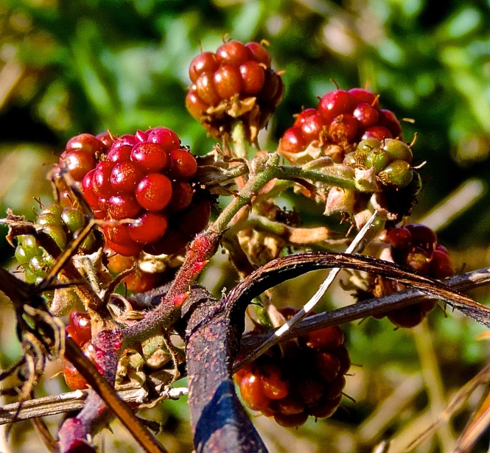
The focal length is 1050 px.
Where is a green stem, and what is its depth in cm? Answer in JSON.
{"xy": [316, 177], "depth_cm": 12.8}
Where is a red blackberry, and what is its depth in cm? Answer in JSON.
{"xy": [143, 189], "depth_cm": 12.3}
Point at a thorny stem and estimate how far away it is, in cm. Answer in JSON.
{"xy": [213, 239], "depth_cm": 11.9}
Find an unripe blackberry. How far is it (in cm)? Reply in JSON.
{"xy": [338, 127], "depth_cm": 14.4}
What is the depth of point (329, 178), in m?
0.13
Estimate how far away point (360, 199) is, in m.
0.13
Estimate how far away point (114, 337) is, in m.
0.11
